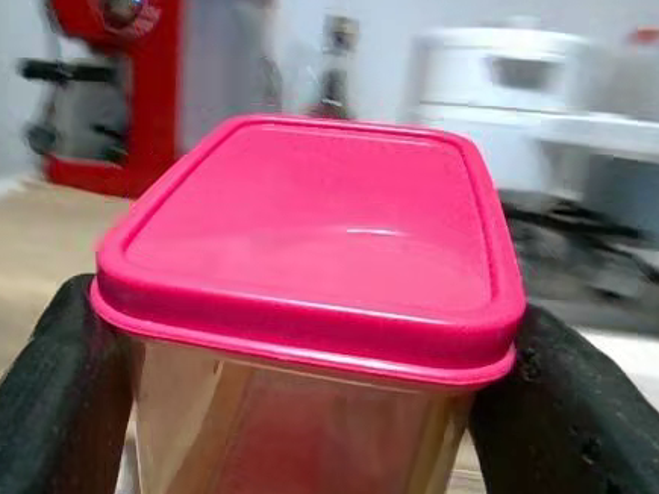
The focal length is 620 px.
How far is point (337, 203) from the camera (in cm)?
10.8
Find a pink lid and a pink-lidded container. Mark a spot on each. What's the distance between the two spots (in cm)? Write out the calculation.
Pink lid: at (326, 244), depth ≈ 9.1 cm
Pink-lidded container: at (312, 284), depth ≈ 7.7 cm
Offset in the image plane ≈ 0.6 cm
Depth offset = 9.1 - 7.7 = 1.4 cm
Straight-line distance = √(offset in the image plane² + depth offset²) = √(0.6² + 1.4²) = 1.5 cm
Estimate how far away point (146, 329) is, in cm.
7.8
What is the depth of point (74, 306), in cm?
8.3
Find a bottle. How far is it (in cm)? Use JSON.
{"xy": [332, 105], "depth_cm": 77.6}
